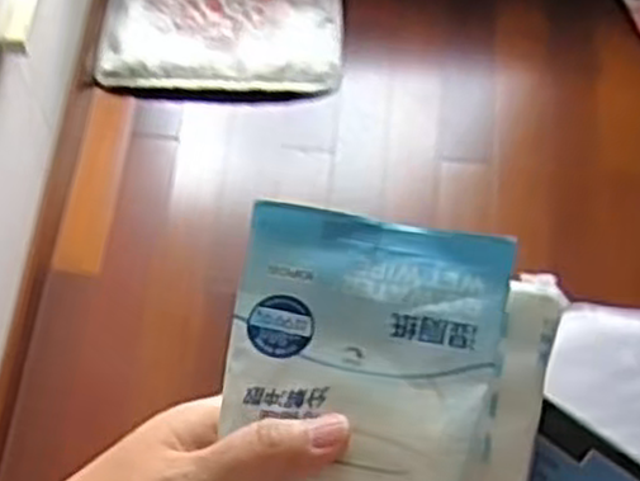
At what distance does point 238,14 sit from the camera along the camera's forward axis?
1.77m

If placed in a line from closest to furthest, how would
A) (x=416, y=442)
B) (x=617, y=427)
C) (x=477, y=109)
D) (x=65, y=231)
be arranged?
(x=416, y=442), (x=617, y=427), (x=65, y=231), (x=477, y=109)

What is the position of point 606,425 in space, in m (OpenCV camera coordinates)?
(0.263, 0.174, 0.907)

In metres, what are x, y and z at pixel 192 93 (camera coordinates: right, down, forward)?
(-0.237, -0.270, 1.736)

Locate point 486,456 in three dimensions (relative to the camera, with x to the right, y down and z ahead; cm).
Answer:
(5.5, 7.3, 32.1)

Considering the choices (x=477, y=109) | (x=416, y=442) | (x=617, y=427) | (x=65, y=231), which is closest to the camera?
(x=416, y=442)

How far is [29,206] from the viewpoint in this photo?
56.66 inches

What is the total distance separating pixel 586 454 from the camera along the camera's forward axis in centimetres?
34.3

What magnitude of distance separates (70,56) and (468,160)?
2.351 feet

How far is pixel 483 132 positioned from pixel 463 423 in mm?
1463

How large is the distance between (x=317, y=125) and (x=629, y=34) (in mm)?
575

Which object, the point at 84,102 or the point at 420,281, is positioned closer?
the point at 420,281

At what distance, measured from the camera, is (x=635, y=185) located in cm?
167.4

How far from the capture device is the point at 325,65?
1738 mm

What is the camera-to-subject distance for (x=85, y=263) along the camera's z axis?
1.59 metres

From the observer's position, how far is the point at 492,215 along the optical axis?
1.66 meters

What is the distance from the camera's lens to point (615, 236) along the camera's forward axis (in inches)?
64.24

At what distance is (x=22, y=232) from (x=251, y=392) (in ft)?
3.85

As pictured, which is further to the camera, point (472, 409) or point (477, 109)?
point (477, 109)

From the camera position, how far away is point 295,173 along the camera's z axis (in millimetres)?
1666

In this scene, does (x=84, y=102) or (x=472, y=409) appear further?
(x=84, y=102)

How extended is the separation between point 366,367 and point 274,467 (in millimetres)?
50

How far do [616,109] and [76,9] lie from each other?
3.120 feet
